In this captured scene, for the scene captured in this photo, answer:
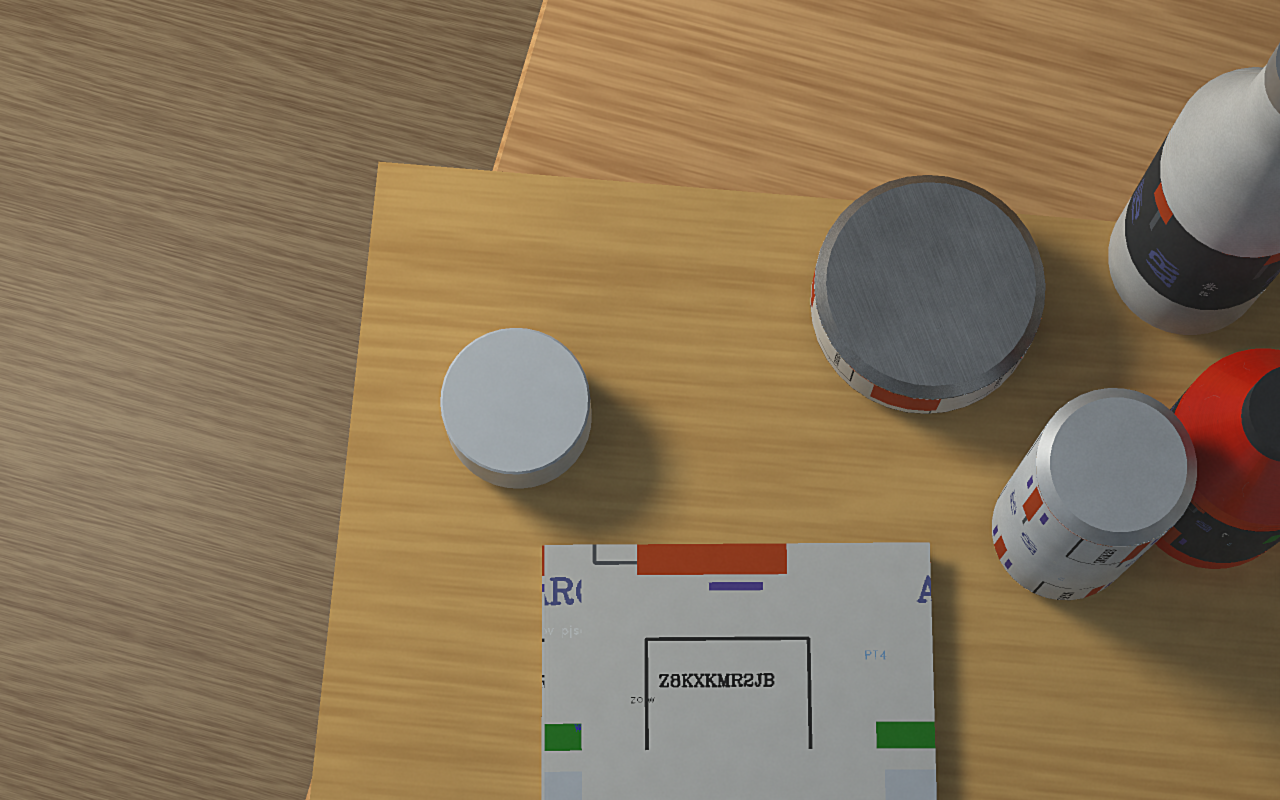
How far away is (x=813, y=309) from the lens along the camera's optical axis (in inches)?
42.84

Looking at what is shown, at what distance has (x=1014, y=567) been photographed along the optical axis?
1.06 m

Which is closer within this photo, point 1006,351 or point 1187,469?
point 1187,469

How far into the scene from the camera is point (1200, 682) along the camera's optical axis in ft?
3.53

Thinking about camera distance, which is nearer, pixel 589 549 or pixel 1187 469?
pixel 1187 469

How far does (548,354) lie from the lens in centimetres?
107.1

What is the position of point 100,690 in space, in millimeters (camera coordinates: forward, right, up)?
(1837, -339, -183)

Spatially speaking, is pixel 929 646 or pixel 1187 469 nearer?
pixel 1187 469

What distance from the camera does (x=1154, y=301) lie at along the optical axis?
1076 mm

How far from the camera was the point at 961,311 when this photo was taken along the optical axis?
1.07 m

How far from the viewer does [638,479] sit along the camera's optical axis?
1.09 meters

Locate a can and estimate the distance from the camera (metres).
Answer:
(1094, 493), 0.955 metres

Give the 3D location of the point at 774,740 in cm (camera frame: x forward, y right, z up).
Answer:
(106.2, 4.9, -12.4)

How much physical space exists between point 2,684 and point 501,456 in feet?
2.84

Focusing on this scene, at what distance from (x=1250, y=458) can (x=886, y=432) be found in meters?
0.17

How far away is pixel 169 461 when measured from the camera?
6.127 feet

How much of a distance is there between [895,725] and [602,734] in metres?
0.11

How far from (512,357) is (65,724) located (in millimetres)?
853
